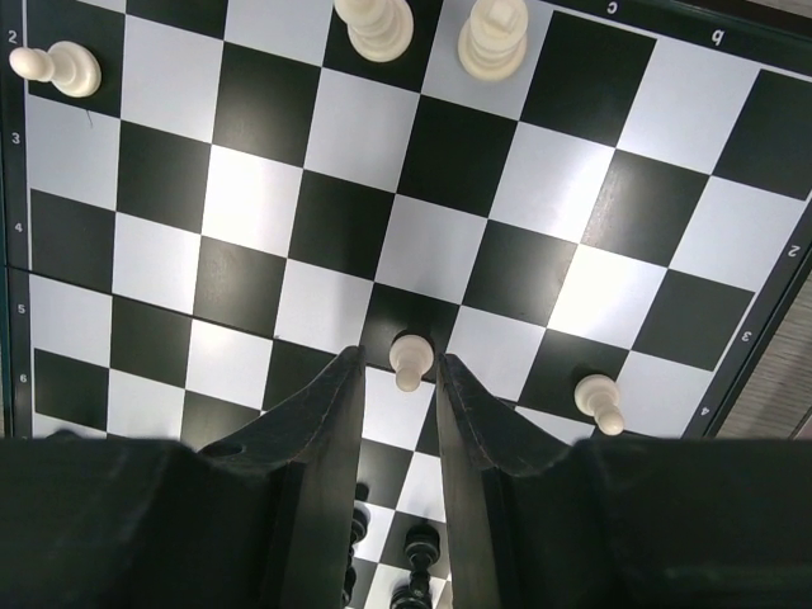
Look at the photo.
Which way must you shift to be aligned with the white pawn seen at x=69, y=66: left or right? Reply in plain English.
Hmm, left.
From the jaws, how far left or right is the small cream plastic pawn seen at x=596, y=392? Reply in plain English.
About 0.069 m right.
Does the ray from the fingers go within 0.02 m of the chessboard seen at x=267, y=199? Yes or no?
no
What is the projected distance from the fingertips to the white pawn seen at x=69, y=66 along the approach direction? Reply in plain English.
Approximately 0.069 m.
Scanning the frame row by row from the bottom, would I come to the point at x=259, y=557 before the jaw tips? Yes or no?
Yes.
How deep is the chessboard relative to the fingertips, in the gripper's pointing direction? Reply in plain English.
About 0.052 m along the axis.
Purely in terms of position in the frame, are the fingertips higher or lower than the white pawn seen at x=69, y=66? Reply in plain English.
In the frame, the fingertips appear lower than the white pawn seen at x=69, y=66.
